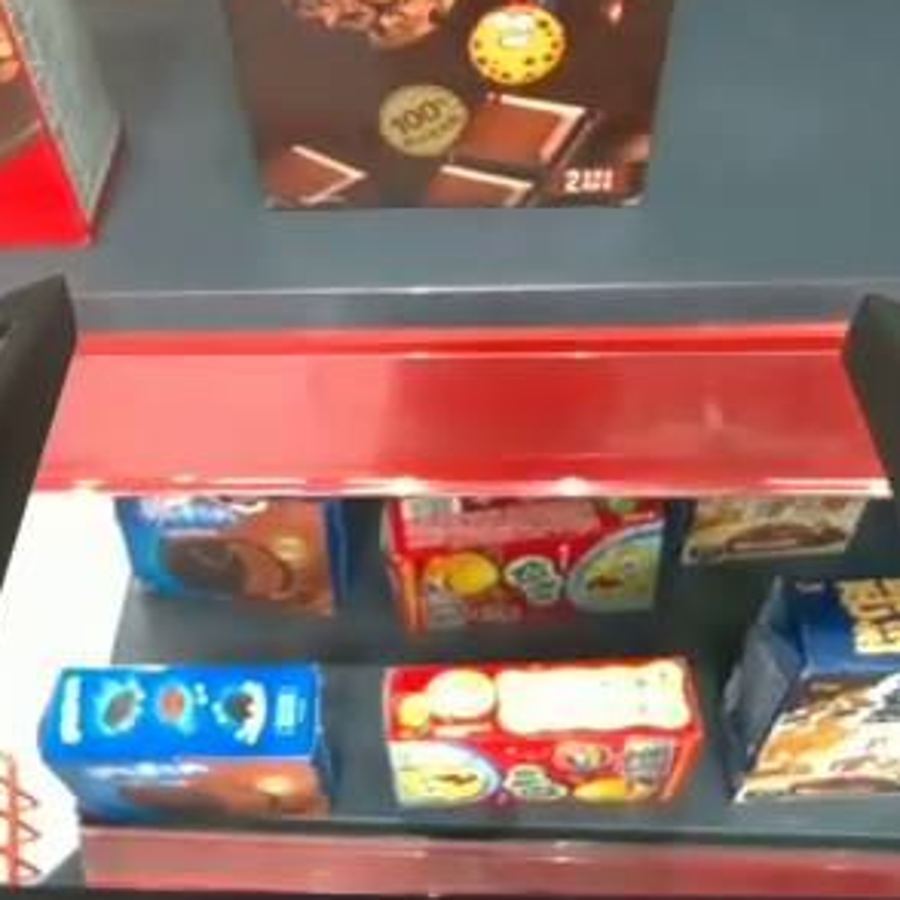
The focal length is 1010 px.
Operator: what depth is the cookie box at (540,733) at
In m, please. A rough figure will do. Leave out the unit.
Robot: 0.48
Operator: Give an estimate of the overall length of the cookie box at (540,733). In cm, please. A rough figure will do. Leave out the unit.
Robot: 15
